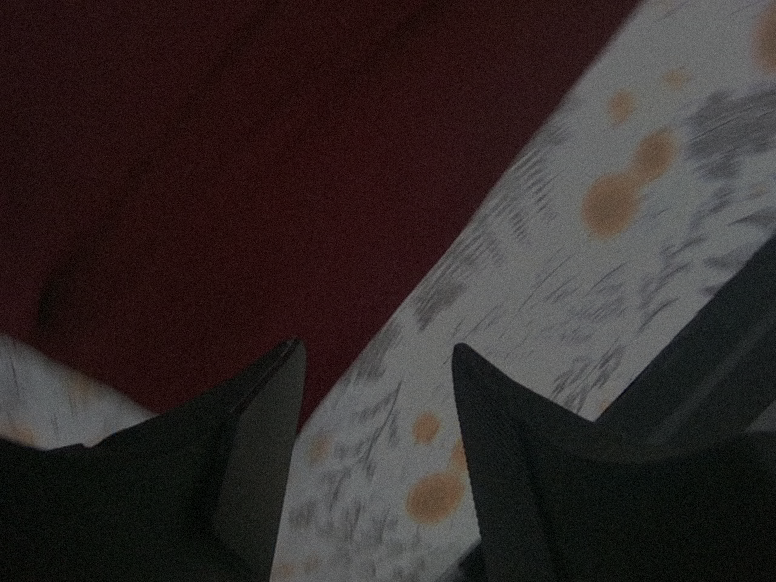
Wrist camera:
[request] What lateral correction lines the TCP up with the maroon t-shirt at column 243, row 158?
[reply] 6.3 centimeters to the left.
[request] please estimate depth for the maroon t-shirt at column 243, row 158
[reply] Roughly 22.3 centimeters.
